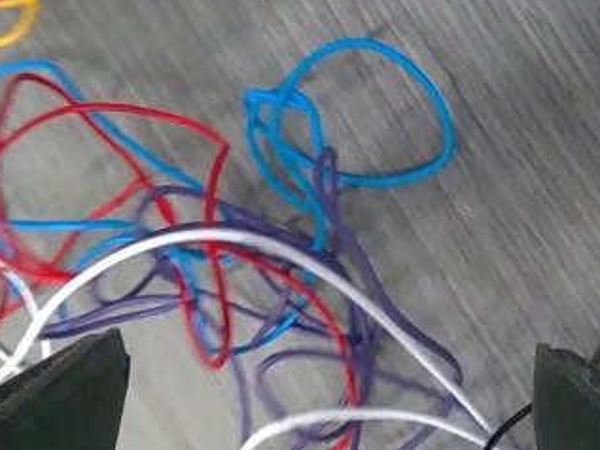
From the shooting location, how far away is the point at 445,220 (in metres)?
0.185

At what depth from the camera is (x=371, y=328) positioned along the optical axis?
19.9 cm

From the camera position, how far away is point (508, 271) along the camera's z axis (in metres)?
0.181

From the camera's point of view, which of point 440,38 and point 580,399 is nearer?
point 580,399

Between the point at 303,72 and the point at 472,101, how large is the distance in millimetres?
41

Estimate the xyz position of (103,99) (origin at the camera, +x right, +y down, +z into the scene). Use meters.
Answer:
(-0.052, -0.033, 0.223)

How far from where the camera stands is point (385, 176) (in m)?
0.189

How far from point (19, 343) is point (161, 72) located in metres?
0.104

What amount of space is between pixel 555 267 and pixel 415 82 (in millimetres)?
51

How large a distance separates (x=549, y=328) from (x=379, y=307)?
4.0 cm

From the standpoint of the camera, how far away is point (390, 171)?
189mm

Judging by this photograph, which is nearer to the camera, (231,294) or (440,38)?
(440,38)

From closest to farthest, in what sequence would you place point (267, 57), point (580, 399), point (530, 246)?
1. point (580, 399)
2. point (530, 246)
3. point (267, 57)

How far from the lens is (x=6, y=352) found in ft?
0.863

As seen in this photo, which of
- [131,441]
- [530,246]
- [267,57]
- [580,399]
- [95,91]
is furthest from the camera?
[131,441]

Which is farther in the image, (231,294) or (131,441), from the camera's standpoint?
(131,441)

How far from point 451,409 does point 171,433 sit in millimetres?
87

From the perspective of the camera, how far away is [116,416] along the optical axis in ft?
0.486

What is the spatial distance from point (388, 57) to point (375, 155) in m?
0.023

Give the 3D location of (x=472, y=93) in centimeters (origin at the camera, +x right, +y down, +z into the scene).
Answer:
(3.7, -2.8, 17.7)

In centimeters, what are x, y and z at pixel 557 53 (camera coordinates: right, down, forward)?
(5.3, -3.5, 16.7)

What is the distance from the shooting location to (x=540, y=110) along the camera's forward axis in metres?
0.170

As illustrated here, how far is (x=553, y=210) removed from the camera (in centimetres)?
17.4
